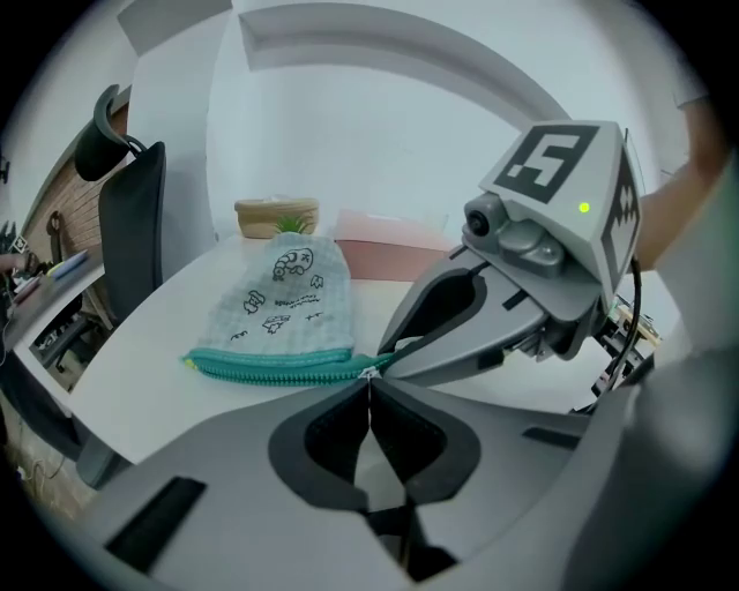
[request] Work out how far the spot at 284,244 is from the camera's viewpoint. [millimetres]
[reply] approximately 185 millimetres
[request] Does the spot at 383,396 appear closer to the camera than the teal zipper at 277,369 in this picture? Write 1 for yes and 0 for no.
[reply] 1
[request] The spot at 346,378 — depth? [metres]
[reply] approximately 0.124 metres
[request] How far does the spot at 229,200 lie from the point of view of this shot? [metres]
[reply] approximately 0.438 metres
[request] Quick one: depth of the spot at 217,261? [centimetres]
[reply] approximately 26.5 centimetres
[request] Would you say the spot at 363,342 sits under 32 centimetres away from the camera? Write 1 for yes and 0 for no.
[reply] 1
